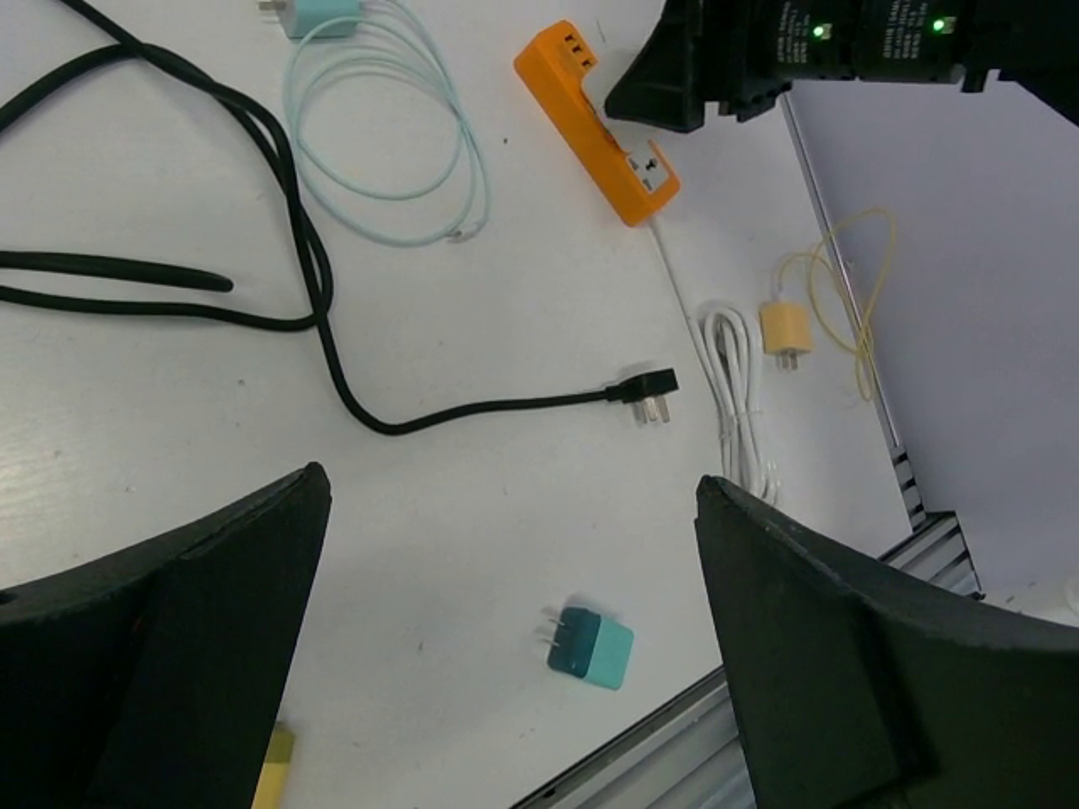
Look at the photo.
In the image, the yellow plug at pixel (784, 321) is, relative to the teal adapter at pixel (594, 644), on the right.
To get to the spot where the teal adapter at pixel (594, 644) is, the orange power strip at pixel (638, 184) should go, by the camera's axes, 1.7 inches to the left, 12.7 inches down and 3.7 inches back.
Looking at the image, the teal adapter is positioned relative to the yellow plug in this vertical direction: down.
